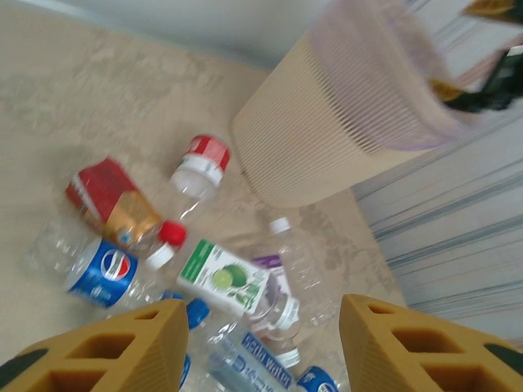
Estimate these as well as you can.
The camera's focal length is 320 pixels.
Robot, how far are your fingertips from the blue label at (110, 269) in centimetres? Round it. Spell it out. twenty-four centimetres
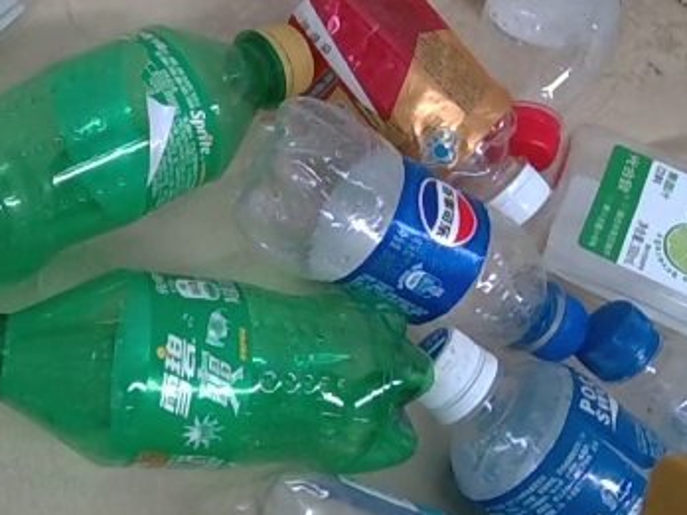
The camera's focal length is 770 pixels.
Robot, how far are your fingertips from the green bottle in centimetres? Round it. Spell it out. thirteen centimetres
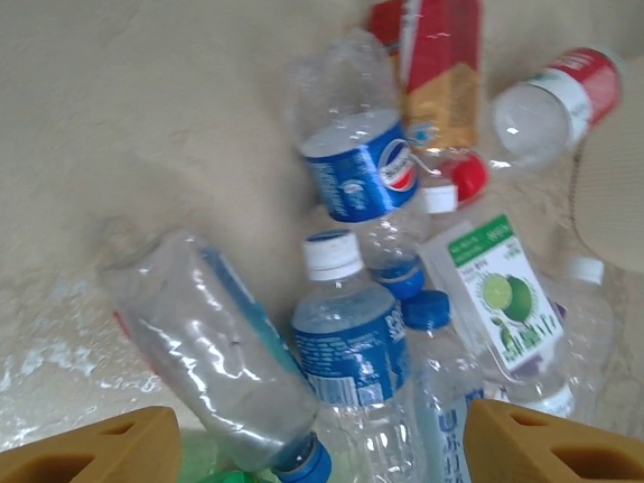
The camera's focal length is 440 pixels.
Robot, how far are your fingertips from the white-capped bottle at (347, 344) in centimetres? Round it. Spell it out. thirteen centimetres
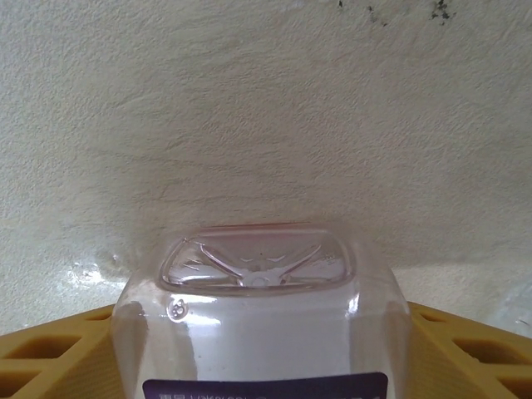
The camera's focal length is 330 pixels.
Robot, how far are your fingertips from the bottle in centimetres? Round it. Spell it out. two centimetres
